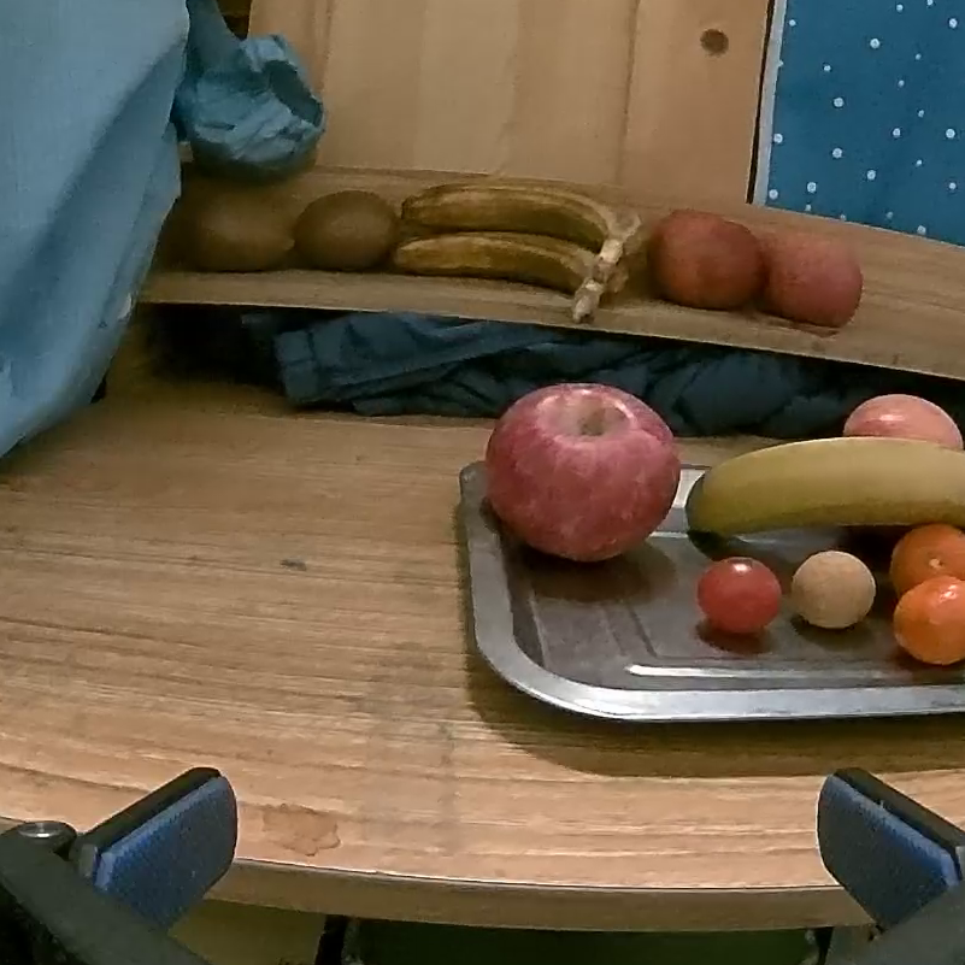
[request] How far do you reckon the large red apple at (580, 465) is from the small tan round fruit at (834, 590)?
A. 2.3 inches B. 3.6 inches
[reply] B
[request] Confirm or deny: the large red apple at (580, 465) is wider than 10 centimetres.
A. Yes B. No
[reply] B
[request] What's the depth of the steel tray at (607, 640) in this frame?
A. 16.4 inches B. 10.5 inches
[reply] B
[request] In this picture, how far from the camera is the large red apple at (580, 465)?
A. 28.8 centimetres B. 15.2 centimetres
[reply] A
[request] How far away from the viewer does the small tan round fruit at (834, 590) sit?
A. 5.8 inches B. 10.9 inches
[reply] B
